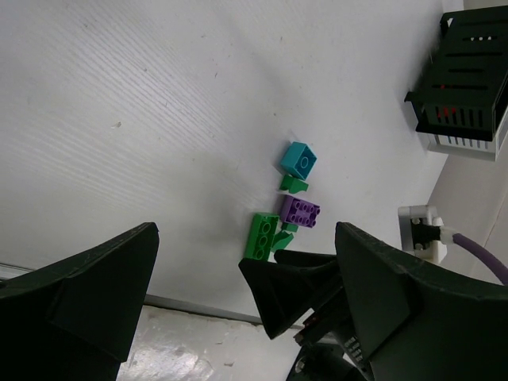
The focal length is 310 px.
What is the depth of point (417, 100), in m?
0.530
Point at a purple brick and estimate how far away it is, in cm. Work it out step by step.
Pixel: (298, 212)
Edge pixels: (296, 223), (303, 200)
Apparent size = sqrt((303 - 296)^2 + (223 - 200)^2) = 24 px
Real size ≈ 3.0 cm
Depth = focal length * real size / apparent size = 310 * 3.0 / 24 = 38.8 cm
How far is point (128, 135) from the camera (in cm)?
23.0
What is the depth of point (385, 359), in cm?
9.0
